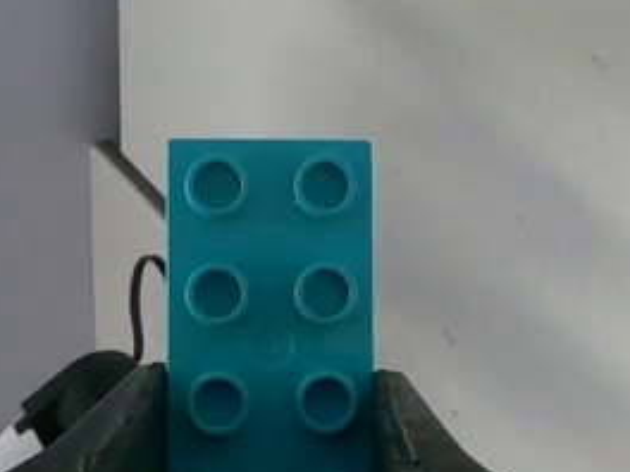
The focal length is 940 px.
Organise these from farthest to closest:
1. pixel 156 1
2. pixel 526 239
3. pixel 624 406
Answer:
pixel 156 1 > pixel 526 239 > pixel 624 406

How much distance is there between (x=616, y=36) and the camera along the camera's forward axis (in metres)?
0.330

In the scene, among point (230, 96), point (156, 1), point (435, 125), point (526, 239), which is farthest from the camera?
point (156, 1)

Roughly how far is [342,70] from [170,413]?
1.170ft

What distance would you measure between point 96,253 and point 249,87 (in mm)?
346

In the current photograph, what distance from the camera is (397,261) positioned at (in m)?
0.473

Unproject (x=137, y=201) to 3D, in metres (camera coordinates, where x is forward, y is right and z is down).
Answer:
(0.735, -0.139, -0.027)

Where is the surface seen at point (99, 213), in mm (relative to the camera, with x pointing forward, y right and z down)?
(815, -188, -19)

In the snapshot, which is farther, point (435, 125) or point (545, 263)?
point (435, 125)

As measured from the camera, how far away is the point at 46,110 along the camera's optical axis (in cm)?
76.7

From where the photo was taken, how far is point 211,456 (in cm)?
13.7

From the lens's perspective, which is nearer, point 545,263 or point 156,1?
point 545,263

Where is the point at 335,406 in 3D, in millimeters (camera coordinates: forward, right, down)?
(140, 3, 26)

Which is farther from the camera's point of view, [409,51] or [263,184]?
[409,51]

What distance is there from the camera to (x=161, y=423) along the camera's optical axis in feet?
0.437

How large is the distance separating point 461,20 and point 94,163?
1.559 ft

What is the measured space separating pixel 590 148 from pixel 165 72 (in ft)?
1.234

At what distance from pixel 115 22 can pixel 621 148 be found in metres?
0.522

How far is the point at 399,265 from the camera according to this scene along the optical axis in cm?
47.1

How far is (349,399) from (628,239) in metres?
0.234

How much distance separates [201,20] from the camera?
0.590 meters

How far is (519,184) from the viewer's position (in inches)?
15.25

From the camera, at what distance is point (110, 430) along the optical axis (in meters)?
0.110
